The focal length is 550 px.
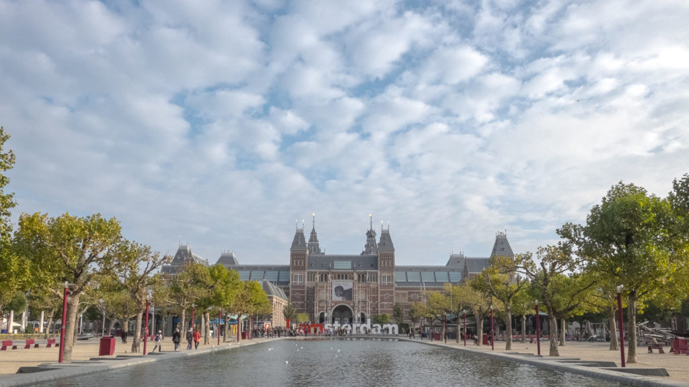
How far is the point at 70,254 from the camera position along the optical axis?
29.1 meters

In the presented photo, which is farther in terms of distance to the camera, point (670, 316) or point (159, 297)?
point (670, 316)

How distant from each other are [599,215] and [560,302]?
2960 cm

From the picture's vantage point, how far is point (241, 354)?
3906 cm

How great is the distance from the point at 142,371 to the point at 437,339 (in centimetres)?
5607

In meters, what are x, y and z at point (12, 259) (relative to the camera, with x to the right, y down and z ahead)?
(-13.22, 2.64, 22.02)

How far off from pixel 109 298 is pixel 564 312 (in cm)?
5187

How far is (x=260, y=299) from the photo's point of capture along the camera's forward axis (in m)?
75.7

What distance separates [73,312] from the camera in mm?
29391

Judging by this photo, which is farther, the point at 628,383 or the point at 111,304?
the point at 111,304

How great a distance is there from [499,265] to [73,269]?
32.4m

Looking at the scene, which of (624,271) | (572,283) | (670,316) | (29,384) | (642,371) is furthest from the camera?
(670,316)

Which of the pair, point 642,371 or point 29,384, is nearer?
point 29,384

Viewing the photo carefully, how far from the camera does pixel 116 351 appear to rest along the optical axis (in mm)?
40906

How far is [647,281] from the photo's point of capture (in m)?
26.6

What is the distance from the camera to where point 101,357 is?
3045 centimetres

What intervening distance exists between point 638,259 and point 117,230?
26784mm

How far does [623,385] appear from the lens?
1886 centimetres

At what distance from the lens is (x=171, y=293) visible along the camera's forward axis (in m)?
55.5

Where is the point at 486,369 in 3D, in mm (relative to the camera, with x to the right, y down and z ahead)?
(6725, 8354, 26250)

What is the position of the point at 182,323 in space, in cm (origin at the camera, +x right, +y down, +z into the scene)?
(-1521, 1224, 5197)

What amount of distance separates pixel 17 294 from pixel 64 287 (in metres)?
49.7

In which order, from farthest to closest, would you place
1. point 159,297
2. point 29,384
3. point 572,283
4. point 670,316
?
point 670,316, point 159,297, point 572,283, point 29,384
